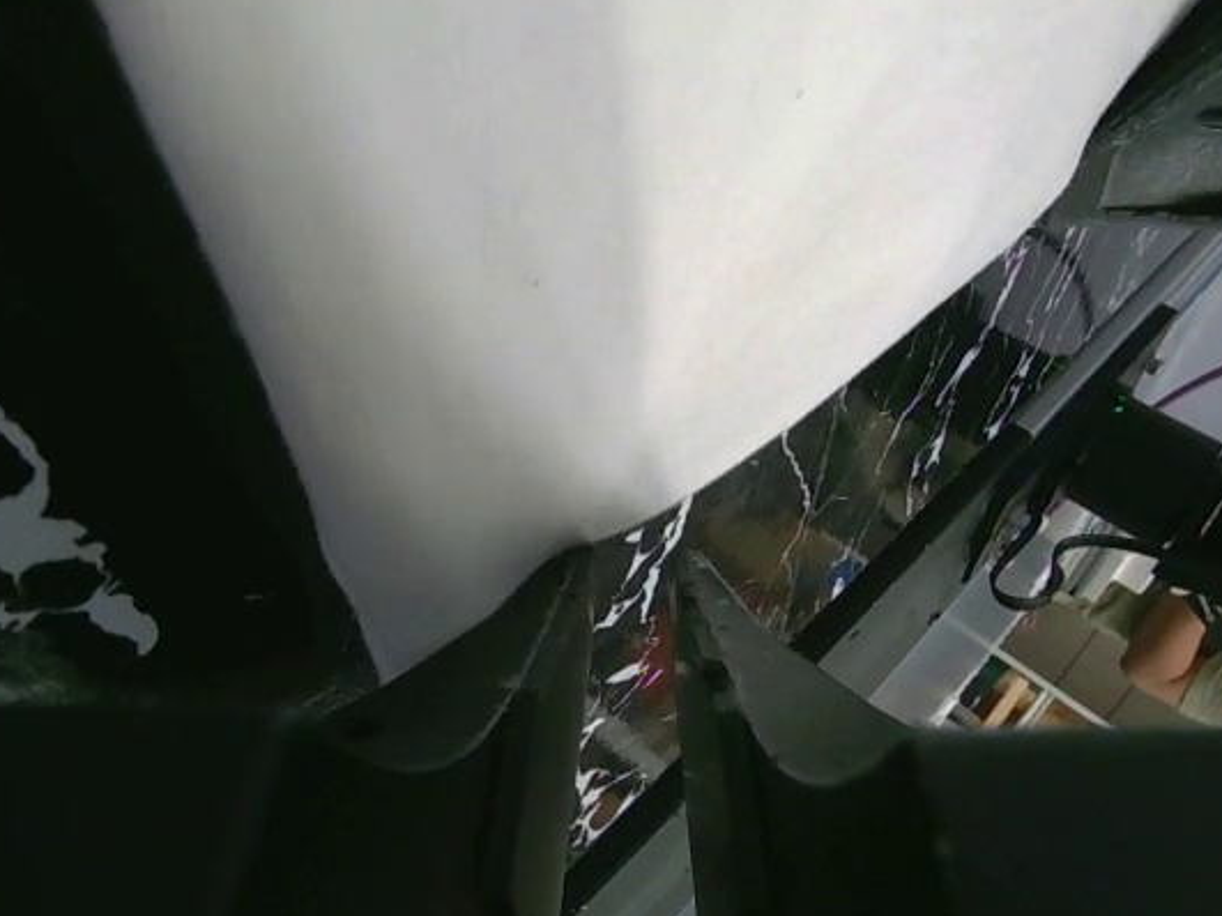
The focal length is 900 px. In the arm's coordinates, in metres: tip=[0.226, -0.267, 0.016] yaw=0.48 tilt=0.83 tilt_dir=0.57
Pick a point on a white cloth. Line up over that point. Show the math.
White cloth: pixel (567, 185)
Where the gripper would land: (591, 549)
Error right in the image ≈ -0.003 m
Error up in the image ≈ 0.069 m
Image right, in the arm's axes = (cos(yaw), sin(yaw)) = (cos(0.48), sin(0.48)) = (0.887, 0.462)
Image up, in the arm's axes = (-sin(yaw), cos(yaw)) = (-0.462, 0.887)
Move = error right × image right + error up × image up = -0.003 × (0.887, 0.462) + 0.069 × (-0.462, 0.887) = (-0.035, 0.060) m
New position = tip + move = (0.226, -0.267) + (-0.035, 0.060) = (0.191, -0.207) m
Length of the move = √((-0.035)² + 0.060²) = 0.069 m
Lined up before moving (within 0.02 m)? 0.069 ≥ 0.02, so no
